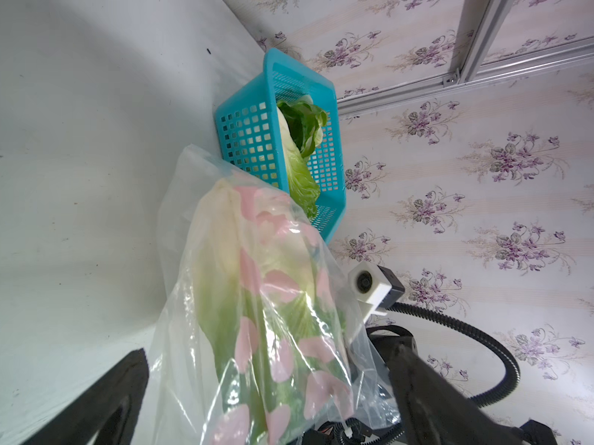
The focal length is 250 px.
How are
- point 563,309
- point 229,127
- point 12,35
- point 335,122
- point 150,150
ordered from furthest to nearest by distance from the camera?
1. point 563,309
2. point 335,122
3. point 229,127
4. point 150,150
5. point 12,35

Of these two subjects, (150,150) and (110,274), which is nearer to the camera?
(110,274)

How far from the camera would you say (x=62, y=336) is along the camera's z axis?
0.16 meters

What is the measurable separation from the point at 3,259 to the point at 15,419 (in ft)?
0.31

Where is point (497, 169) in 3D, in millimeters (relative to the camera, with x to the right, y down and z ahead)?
(512, -130, 706)

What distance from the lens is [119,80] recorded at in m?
0.21

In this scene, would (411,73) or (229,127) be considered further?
(411,73)

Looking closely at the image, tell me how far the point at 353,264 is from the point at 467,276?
0.30 meters

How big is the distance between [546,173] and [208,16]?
2.673 ft

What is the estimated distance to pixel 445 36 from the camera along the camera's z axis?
0.57 meters

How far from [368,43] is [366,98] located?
22.2 centimetres

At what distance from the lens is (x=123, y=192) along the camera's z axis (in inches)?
8.16

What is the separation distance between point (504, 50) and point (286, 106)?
588 millimetres

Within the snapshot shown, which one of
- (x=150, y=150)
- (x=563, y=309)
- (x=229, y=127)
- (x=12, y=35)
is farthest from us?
(x=563, y=309)

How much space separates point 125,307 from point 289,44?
1.792 ft

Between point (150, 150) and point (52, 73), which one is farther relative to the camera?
point (150, 150)

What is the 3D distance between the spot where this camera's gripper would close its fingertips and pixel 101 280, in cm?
17.6

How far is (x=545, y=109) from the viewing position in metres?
0.67

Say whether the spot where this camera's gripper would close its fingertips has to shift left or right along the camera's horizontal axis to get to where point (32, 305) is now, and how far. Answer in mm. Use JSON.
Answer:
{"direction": "left", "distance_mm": 165}

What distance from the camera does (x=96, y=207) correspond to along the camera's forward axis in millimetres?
185

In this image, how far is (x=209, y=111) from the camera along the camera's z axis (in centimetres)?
31.9

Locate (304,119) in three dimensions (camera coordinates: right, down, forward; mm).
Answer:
(9, -152, 395)

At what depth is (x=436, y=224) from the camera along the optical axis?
75.6cm

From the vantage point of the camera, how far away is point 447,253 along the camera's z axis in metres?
0.75

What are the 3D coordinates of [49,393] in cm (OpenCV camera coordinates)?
(-17.1, 11.1, 15.5)

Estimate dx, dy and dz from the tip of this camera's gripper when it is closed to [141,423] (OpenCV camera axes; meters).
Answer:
(-0.134, 0.125, 0.122)

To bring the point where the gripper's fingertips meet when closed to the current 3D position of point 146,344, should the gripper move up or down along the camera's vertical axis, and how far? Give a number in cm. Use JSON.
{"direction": "down", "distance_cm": 6.0}
